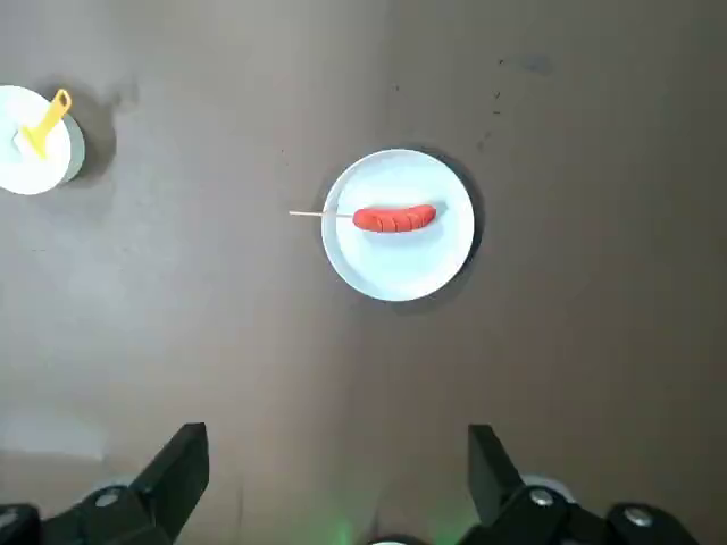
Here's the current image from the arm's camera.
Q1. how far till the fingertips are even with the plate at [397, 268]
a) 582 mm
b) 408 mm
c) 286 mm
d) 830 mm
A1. b

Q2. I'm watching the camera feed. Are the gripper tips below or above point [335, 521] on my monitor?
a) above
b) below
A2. a

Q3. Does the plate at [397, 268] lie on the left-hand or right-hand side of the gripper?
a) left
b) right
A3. b

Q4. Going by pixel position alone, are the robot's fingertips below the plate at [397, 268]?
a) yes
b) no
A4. a

